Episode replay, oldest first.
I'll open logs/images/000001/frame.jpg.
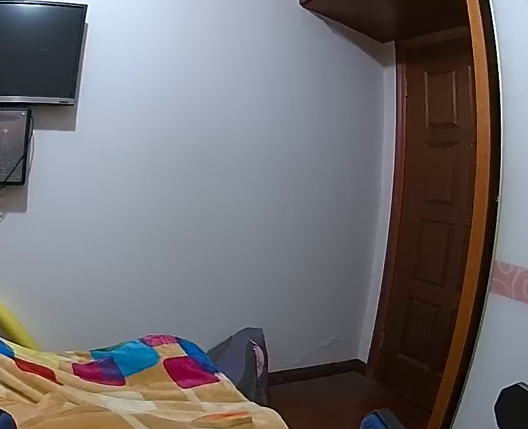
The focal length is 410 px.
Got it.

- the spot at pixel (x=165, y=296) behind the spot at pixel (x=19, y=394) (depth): 107 cm
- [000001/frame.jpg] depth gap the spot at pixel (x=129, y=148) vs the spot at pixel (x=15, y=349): 77 cm
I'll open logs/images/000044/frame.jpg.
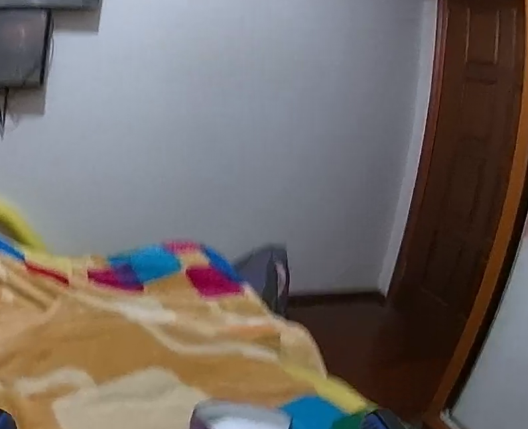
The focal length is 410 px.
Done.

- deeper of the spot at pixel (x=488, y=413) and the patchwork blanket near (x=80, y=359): The spot at pixel (x=488, y=413)
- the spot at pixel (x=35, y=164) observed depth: 131 cm
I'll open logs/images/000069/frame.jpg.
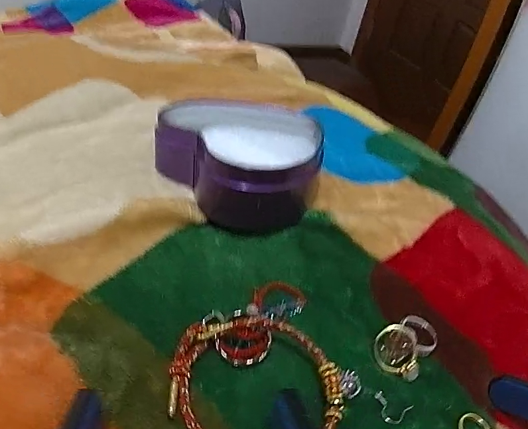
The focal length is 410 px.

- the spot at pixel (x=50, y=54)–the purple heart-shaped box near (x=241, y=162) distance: 23 cm
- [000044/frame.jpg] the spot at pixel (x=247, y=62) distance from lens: 162 cm
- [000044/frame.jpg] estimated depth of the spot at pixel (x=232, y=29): 156 cm
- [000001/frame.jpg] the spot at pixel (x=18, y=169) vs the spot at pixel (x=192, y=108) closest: The spot at pixel (x=18, y=169)
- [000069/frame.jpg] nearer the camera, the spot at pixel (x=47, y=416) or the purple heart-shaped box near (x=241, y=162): The spot at pixel (x=47, y=416)
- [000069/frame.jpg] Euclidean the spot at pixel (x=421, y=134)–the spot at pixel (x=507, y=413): 175 cm
